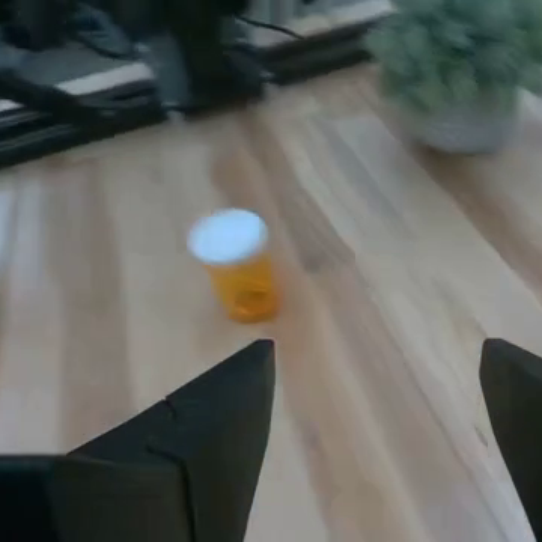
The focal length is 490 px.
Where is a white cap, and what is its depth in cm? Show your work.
Pixel: (229, 234)
Opposite edges: (188, 237), (267, 237)
Size in pixels = 267 − 188 = 79 px
Real size ≈ 4.9 cm
Depth = focal length × real size ÷ size in pixels = 490 × 4.9 ÷ 79 = 30.4 cm
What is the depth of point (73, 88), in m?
0.580
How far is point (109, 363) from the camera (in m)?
0.323
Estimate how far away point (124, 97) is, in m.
0.545
